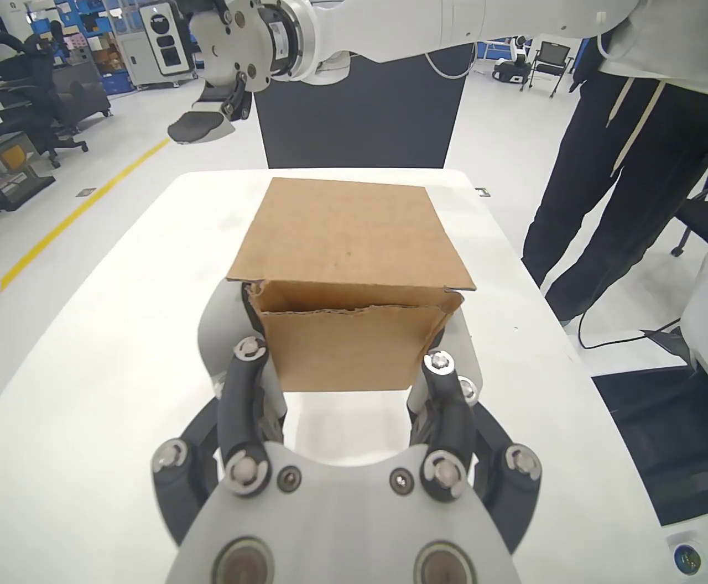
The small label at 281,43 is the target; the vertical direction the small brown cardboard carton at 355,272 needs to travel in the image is up.
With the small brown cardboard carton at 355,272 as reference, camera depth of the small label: farther.
